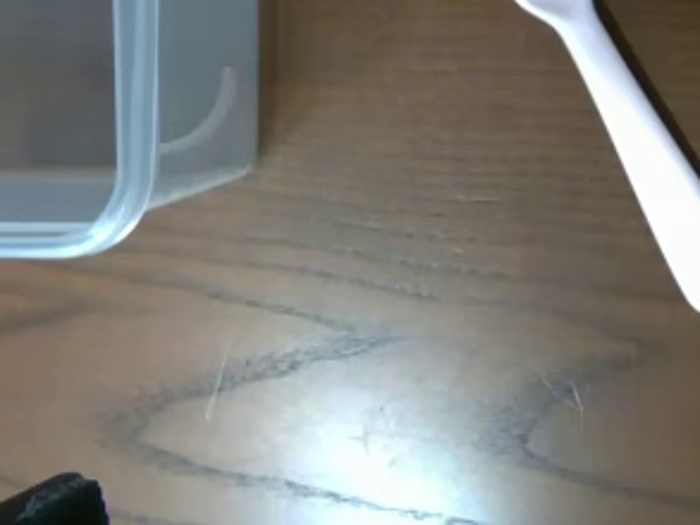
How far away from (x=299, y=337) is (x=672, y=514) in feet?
0.46

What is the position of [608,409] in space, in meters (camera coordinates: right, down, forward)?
(0.086, 0.049, 0.249)

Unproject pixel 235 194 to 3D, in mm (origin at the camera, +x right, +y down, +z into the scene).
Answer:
(-37, -23, 269)

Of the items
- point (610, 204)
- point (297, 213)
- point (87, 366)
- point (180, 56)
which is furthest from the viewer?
point (87, 366)

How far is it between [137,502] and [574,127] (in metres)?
0.21

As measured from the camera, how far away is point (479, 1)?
239 millimetres

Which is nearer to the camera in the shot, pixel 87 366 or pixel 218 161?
pixel 218 161

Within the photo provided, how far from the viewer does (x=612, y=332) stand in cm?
24.5

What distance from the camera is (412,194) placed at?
0.834ft

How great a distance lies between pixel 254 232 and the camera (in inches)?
10.62

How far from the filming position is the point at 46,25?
27.4cm

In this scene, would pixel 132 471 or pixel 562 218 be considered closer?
pixel 562 218

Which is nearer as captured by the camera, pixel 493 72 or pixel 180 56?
pixel 180 56

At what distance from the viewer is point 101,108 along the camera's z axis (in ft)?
0.90

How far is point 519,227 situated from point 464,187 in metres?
0.02

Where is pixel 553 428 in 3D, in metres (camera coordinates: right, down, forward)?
(0.069, 0.056, 0.255)

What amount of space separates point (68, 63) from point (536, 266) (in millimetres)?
170

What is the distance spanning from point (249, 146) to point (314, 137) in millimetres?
22

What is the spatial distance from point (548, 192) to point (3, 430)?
8.56 inches

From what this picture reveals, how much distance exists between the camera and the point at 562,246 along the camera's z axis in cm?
24.4

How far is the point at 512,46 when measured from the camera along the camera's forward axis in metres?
0.24

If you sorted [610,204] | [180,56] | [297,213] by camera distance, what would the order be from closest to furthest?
[180,56] < [610,204] < [297,213]

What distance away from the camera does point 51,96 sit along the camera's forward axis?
0.912ft
